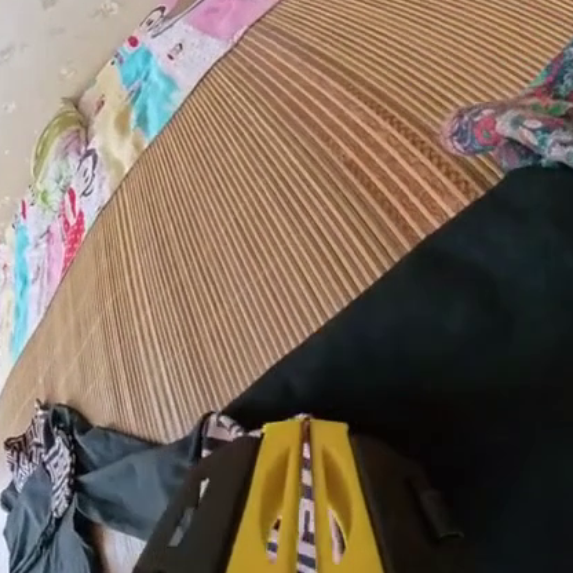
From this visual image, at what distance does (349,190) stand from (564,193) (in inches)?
6.78

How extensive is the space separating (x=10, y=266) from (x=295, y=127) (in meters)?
1.11

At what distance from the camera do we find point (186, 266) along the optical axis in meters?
0.41

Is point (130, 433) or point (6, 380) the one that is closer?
point (130, 433)

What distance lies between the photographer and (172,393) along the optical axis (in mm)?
362

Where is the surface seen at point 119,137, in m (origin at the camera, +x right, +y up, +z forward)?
(-0.304, 0.298, 0.696)

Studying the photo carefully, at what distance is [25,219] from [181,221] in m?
0.94

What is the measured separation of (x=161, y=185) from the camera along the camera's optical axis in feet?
1.69

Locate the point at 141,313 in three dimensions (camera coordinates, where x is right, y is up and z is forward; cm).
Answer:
(-17.2, -2.4, 44.7)

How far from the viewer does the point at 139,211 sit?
53.1 cm

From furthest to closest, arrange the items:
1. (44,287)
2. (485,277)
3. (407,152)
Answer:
(44,287) → (407,152) → (485,277)

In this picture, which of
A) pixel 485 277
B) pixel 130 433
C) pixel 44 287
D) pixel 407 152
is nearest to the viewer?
pixel 485 277

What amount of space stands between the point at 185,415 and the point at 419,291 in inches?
9.71

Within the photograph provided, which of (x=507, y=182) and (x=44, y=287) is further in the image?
(x=44, y=287)

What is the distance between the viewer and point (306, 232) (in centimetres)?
31.9

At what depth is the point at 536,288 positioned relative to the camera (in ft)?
0.51

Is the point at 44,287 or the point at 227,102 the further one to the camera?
the point at 44,287

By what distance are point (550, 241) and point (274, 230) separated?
0.23 m

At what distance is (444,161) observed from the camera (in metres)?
0.26

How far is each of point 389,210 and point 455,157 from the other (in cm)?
6.1

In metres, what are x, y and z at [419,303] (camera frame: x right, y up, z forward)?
(0.068, -0.006, 0.196)

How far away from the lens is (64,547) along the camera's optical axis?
0.43m

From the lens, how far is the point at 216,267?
0.38 meters
